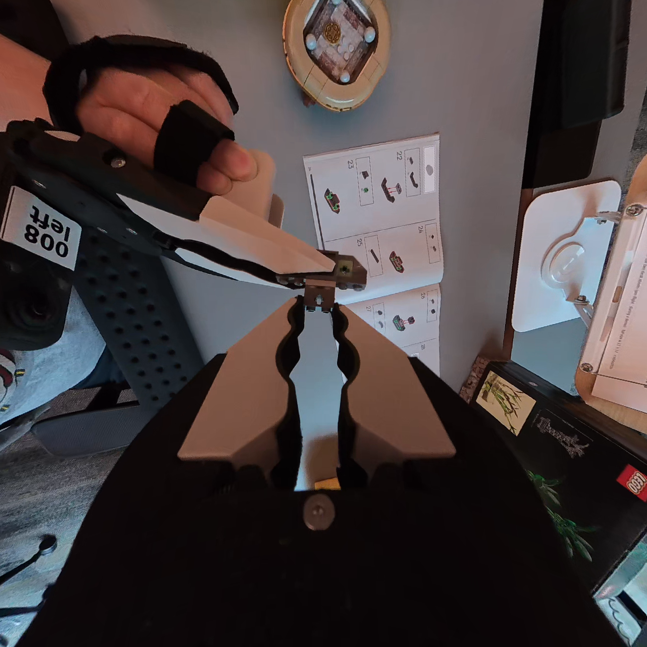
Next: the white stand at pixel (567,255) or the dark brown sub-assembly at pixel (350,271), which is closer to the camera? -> The dark brown sub-assembly
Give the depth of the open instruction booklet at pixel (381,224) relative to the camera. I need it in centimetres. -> 36.9 cm
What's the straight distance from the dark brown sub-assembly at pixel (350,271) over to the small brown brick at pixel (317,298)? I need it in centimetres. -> 2.3 cm
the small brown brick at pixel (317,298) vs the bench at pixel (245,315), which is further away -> The bench
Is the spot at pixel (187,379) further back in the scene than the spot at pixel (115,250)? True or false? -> True
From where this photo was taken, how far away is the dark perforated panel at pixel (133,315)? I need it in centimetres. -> 33.1 cm
